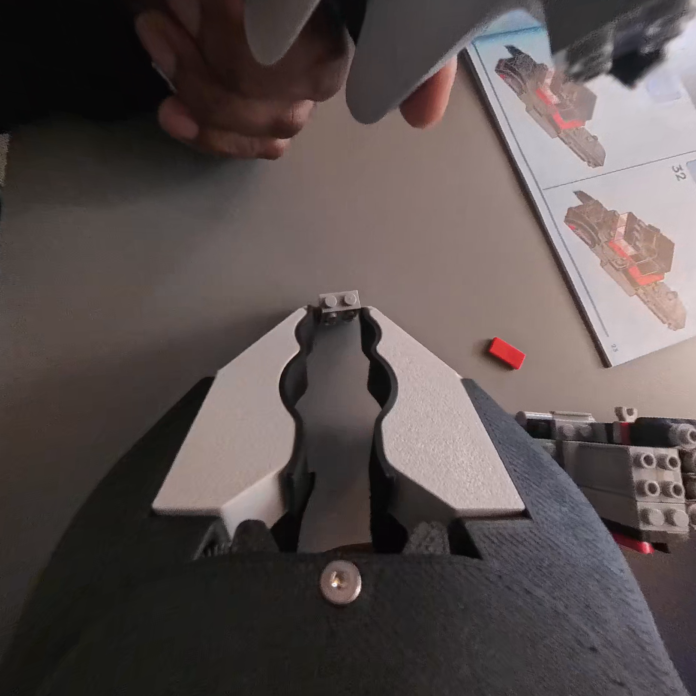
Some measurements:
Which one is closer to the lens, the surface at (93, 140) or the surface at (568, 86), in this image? The surface at (93, 140), by the look of it.
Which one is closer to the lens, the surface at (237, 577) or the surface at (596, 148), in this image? The surface at (237, 577), by the look of it.
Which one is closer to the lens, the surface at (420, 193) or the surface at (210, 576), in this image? The surface at (210, 576), by the look of it.
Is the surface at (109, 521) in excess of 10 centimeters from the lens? No.
